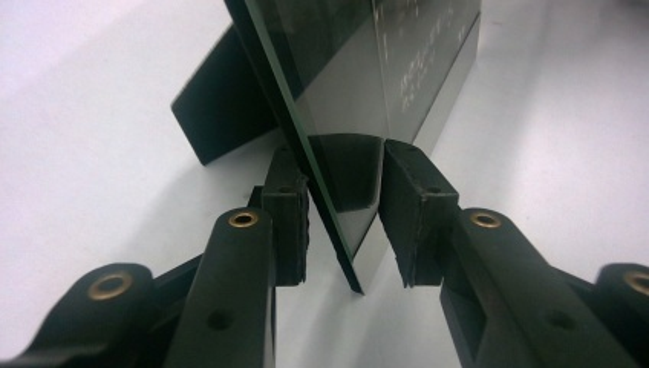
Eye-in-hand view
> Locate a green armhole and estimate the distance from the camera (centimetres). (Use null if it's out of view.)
null
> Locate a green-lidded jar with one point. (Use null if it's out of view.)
null
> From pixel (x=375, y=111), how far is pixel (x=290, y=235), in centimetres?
About 4.6 centimetres.
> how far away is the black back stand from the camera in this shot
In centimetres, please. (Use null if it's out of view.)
About 15.4 centimetres.
